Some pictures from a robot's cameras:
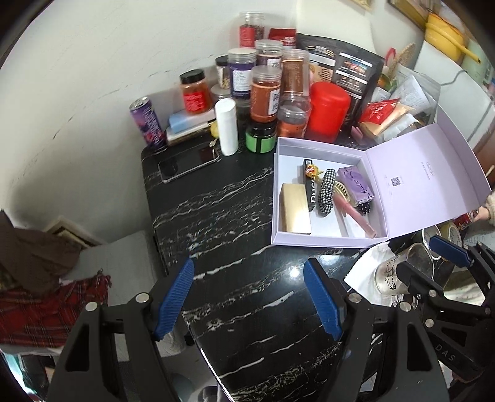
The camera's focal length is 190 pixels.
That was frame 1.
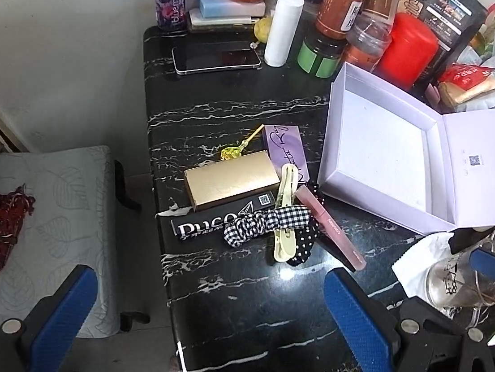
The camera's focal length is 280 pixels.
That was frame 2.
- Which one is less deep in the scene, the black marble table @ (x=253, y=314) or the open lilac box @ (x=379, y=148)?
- The black marble table.
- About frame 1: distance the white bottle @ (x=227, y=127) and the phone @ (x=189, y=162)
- Around 5 in.
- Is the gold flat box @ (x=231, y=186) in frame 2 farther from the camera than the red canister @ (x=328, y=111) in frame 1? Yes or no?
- No.
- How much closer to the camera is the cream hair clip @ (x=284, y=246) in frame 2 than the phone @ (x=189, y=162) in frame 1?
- 6 in.
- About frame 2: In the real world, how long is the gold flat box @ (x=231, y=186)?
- Around 4 in.
